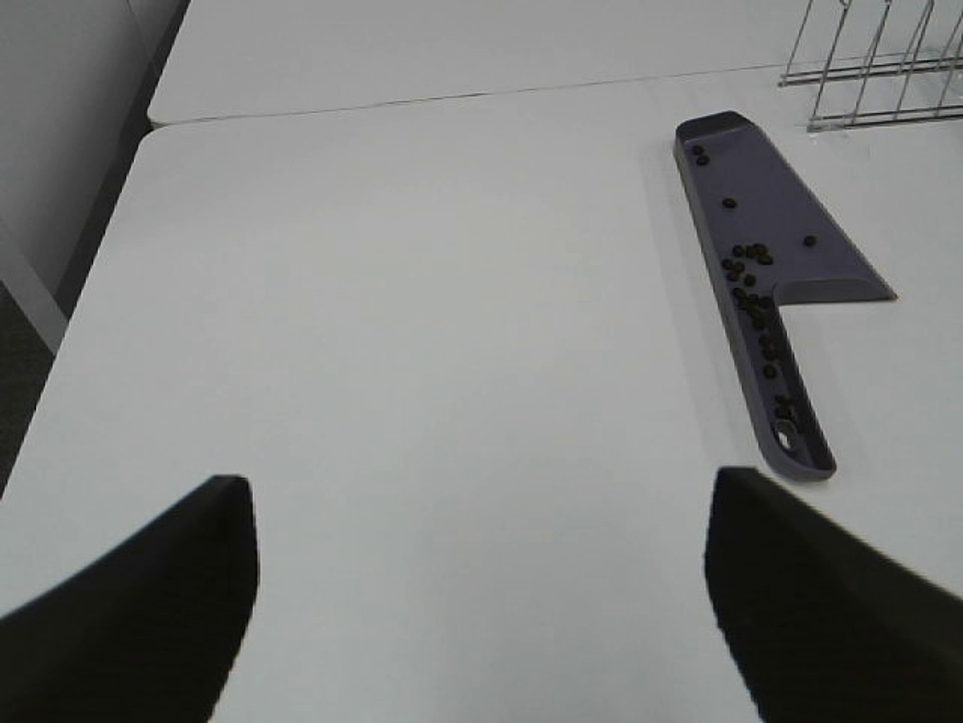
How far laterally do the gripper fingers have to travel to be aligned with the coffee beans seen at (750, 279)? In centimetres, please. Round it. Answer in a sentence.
Compared with the fingertips, the coffee beans seen at (750, 279) sits off to the side by 18 cm to the right.

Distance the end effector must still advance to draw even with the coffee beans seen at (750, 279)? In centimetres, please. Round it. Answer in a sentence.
Projected onto the approach axis, the distance from the fingertips to the coffee beans seen at (750, 279) comes to 36 cm.

